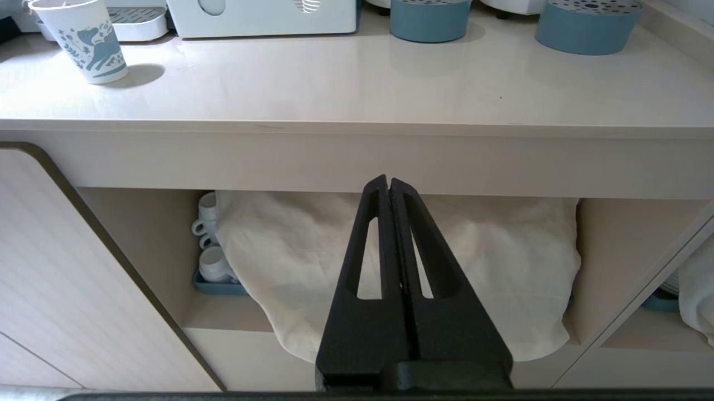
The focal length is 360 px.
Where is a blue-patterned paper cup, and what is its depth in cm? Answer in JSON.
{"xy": [75, 18], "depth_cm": 40.9}
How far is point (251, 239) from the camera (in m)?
0.71
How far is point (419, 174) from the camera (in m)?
0.42
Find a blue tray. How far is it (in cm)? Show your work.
Location: (216, 288)
Opposite edges: (193, 278), (241, 295)
Span in the image = sqrt((241 - 193)^2 + (295 - 278)^2) = 51 px
True span: about 11.0 cm
Depth = focal length * true span / span in the image = 360 * 11.0 / 51 = 77.6 cm
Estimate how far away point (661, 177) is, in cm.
40.5
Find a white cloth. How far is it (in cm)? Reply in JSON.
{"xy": [283, 229], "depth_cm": 70.7}
